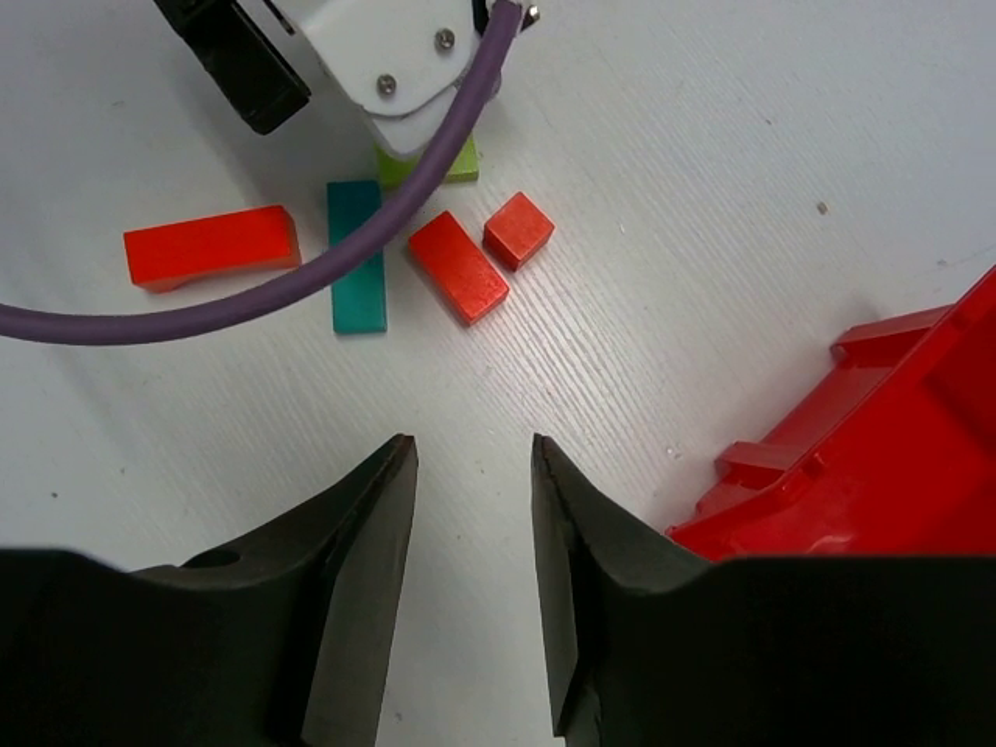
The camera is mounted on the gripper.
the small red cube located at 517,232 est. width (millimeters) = 31
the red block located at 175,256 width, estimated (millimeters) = 27
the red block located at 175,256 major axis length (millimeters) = 77
